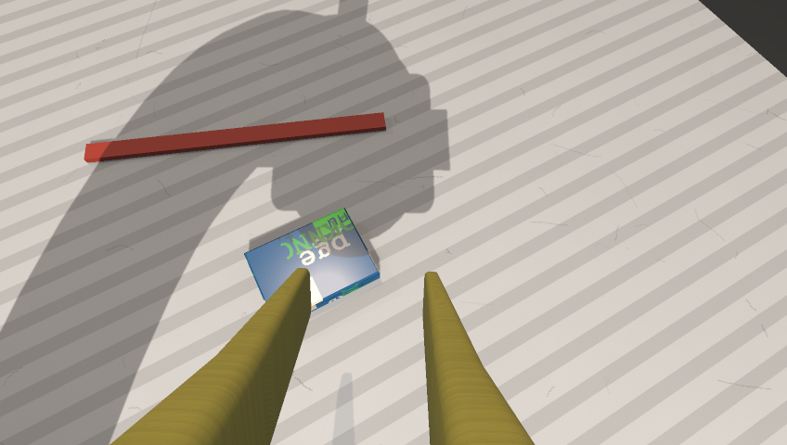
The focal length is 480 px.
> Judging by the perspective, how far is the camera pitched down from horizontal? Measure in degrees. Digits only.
65
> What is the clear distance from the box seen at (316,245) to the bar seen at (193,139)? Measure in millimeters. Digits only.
48
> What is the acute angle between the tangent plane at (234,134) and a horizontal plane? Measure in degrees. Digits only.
0
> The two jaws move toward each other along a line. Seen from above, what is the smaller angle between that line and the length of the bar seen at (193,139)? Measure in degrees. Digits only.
10
